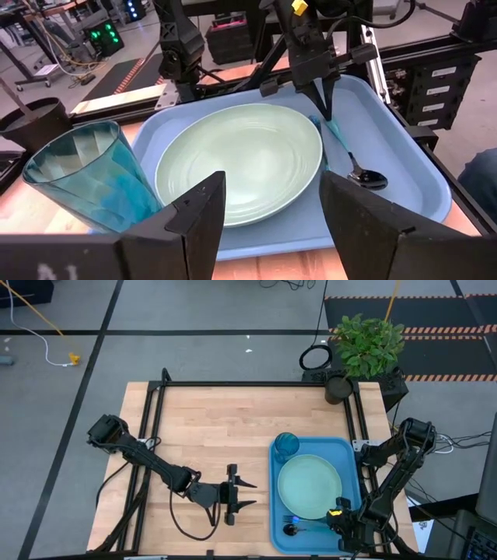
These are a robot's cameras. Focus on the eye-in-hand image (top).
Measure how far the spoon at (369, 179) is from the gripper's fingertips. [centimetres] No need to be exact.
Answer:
25 cm
